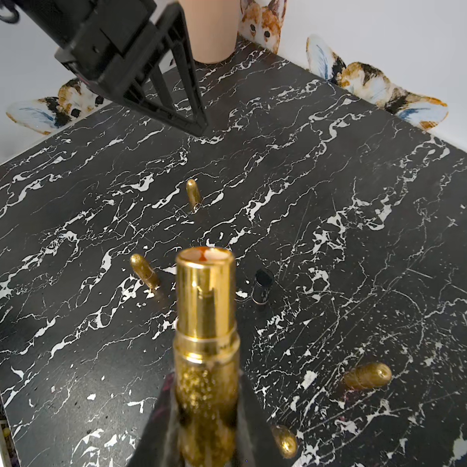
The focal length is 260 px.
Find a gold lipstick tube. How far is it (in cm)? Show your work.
Pixel: (208, 341)
Opposite edges: (174, 356), (239, 356)
Apparent size = 239 - 174 = 65 px
Actual size ~ 1.8 cm
Distance from the camera = focal length * actual size / apparent size = 260 * 1.8 / 65 = 7.2 cm
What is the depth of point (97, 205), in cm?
42.8
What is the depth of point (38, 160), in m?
0.494
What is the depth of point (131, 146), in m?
0.488
